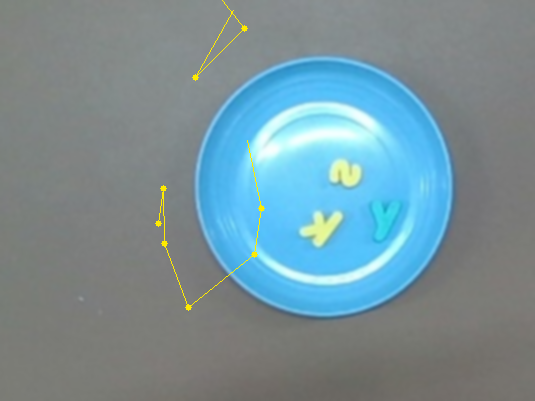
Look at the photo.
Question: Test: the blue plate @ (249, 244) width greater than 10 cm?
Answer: Yes.

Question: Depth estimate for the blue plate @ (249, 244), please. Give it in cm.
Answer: 57.7

